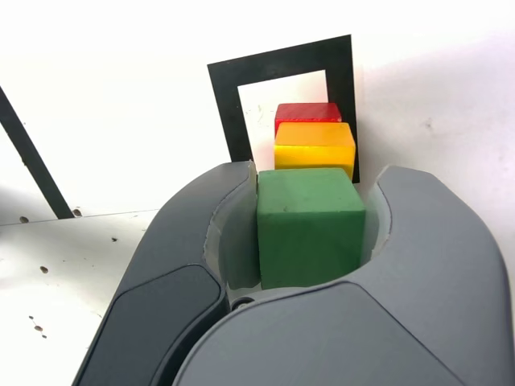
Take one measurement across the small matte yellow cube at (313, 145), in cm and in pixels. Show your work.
Real size ≈ 4.0 cm
Opposite edges: (275, 141), (355, 151)
Size in pixels = √((355 − 275)² + (151 − 141)²) = 81 px
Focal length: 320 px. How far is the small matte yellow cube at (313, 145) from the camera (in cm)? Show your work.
Distance from the camera = focal length × real size / size in pixels = 320 × 4.0 / 81 = 15.8 cm
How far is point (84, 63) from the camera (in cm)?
23.0
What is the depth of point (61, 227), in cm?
31.3
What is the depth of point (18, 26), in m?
0.224
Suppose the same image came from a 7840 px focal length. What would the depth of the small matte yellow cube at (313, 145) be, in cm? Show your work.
Distance from the camera = focal length × real size / size in pixels = 7840 × 4.0 / 81 = 387.2 cm
